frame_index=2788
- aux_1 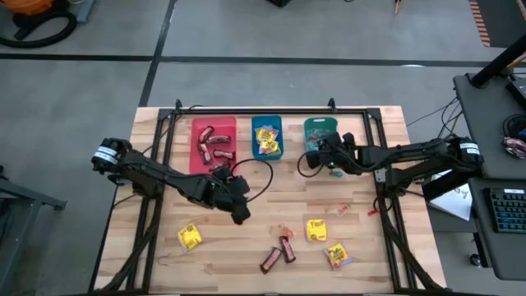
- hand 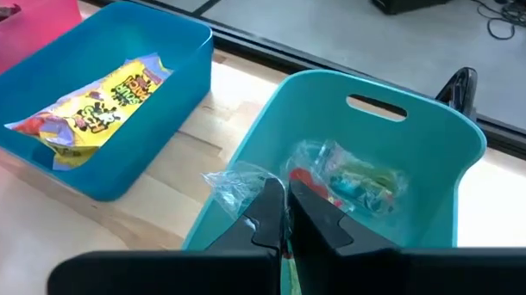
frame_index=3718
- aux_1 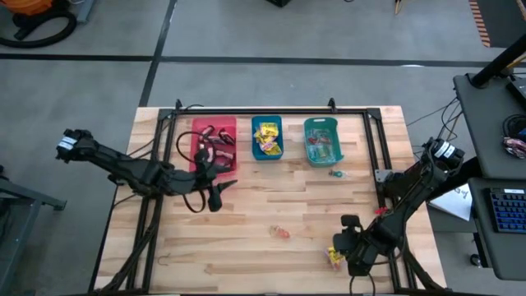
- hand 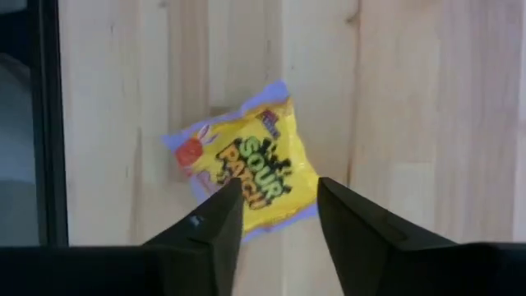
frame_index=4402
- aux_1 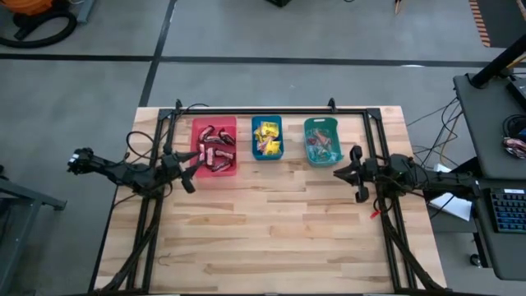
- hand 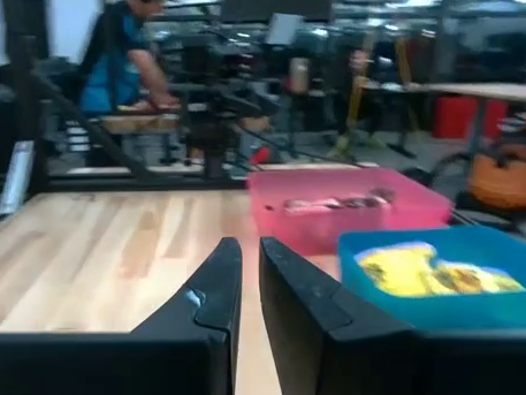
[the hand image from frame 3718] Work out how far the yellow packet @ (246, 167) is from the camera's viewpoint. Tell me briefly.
About 14.2 cm.
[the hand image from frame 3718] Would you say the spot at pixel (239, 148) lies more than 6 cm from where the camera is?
Yes
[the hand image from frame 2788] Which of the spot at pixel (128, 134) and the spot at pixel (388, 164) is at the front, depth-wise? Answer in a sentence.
The spot at pixel (128, 134) is nearer.
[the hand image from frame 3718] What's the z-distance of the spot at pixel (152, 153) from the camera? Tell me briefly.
Approximately 16.5 cm.
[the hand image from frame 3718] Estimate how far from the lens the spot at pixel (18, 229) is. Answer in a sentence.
The spot at pixel (18, 229) sits about 17.4 cm away.
